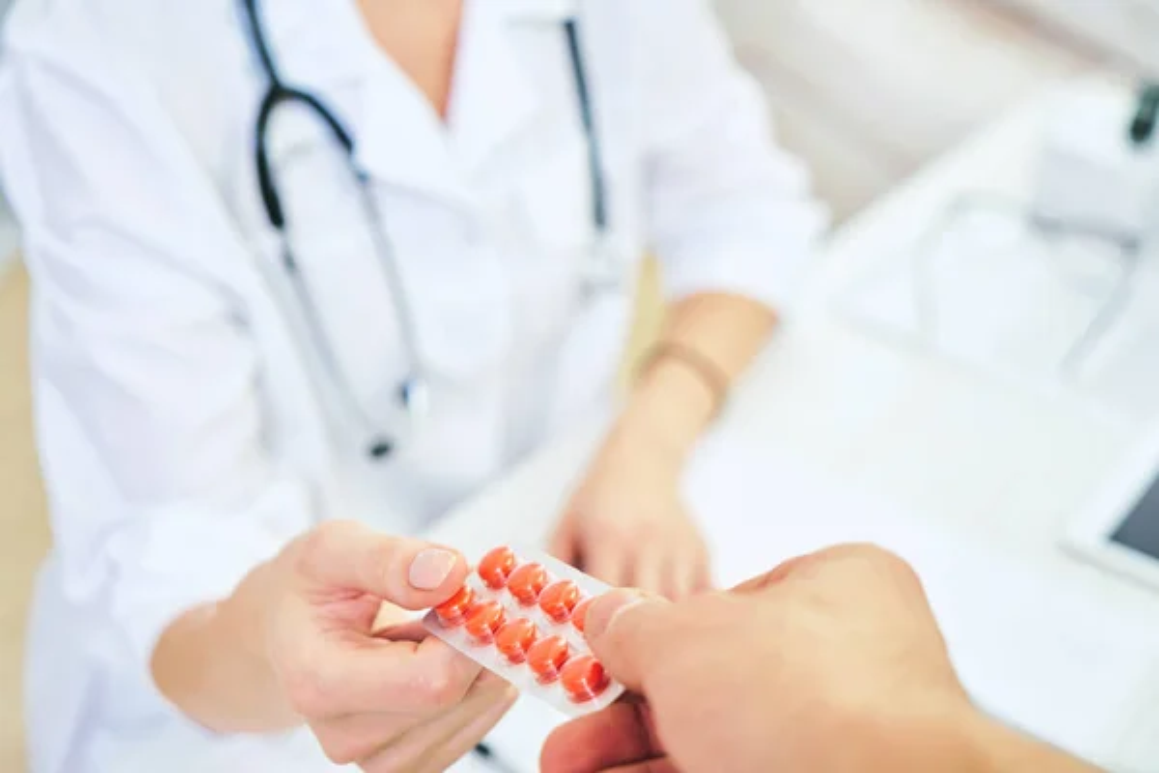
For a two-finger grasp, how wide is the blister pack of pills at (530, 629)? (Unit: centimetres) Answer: 5.1 centimetres
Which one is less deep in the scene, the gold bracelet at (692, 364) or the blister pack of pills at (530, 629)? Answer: the blister pack of pills
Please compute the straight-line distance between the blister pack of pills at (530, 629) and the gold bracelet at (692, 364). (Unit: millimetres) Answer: 428 millimetres
